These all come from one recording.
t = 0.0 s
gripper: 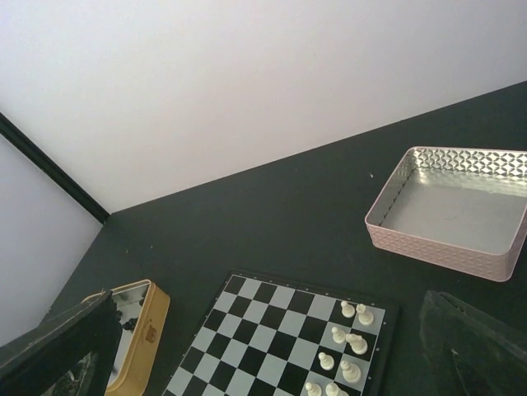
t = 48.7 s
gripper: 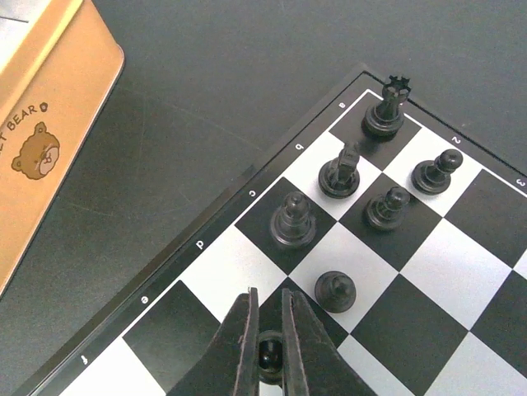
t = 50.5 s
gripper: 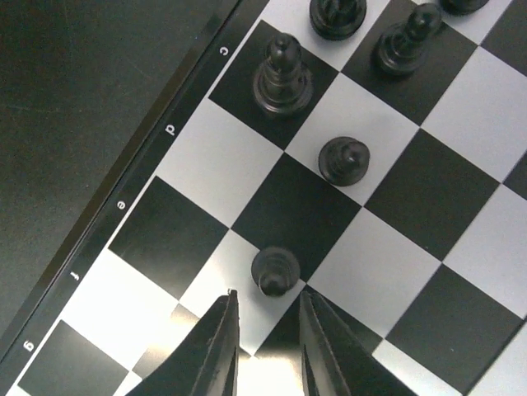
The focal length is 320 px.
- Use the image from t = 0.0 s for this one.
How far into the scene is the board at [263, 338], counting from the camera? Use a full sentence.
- The distance from the camera to the board at [263, 338] is 17.0 inches.
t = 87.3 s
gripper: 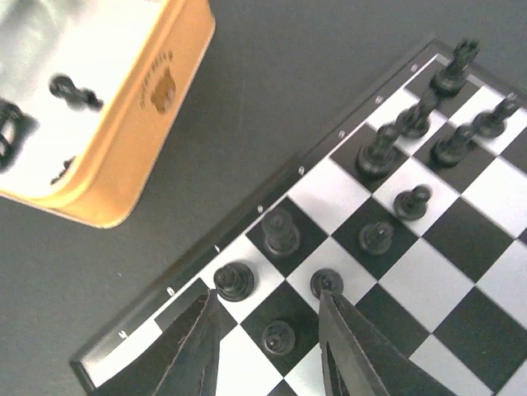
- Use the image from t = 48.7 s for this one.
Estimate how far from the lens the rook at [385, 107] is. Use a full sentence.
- The distance from the camera to the rook at [385, 107] is 5.5 inches.
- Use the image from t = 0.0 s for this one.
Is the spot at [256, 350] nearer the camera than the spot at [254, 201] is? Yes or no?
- Yes.
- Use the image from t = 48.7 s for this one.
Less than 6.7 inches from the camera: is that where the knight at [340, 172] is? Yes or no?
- Yes.
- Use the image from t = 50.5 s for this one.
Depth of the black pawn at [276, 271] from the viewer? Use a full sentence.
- The range from the camera to the black pawn at [276, 271] is 3.6 inches.
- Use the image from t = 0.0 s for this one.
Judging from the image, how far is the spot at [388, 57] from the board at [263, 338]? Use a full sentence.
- The segment joining the spot at [388, 57] and the board at [263, 338] has a length of 21.8 inches.
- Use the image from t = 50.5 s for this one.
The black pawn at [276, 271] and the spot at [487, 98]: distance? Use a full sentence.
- Measured in 3D, the distance from the black pawn at [276, 271] to the spot at [487, 98] is 3.4 inches.
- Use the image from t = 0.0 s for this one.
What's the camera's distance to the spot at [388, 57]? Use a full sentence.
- As far as I can tell, the spot at [388, 57] is 24.4 inches from the camera.
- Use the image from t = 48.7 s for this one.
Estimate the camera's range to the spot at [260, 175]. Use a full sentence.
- Along the camera's viewing axis, the spot at [260, 175] is 5.8 inches out.
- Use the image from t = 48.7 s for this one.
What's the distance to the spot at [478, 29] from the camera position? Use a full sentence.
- The spot at [478, 29] has a depth from the camera of 7.5 inches.
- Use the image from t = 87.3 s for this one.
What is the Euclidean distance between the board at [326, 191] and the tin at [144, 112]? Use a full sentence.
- The segment joining the board at [326, 191] and the tin at [144, 112] has a length of 4.3 inches.
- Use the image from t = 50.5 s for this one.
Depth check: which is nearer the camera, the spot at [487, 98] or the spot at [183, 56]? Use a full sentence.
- Of the spot at [183, 56] and the spot at [487, 98], the one nearer the lens is the spot at [487, 98].
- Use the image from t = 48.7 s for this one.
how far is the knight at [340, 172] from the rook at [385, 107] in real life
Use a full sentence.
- The segment joining the rook at [385, 107] and the knight at [340, 172] has a length of 1.7 inches.
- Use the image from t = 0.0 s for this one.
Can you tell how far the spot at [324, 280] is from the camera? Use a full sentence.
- The range from the camera to the spot at [324, 280] is 18.6 inches.
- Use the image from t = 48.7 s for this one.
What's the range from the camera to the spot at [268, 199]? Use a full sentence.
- The spot at [268, 199] lies at roughly 5.6 inches from the camera.
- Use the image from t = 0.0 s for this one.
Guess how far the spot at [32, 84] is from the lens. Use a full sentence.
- The depth at the spot at [32, 84] is 30.4 inches.
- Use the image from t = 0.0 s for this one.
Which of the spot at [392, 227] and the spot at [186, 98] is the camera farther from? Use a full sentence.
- Comparing the spot at [186, 98] and the spot at [392, 227], the more distant object is the spot at [186, 98].
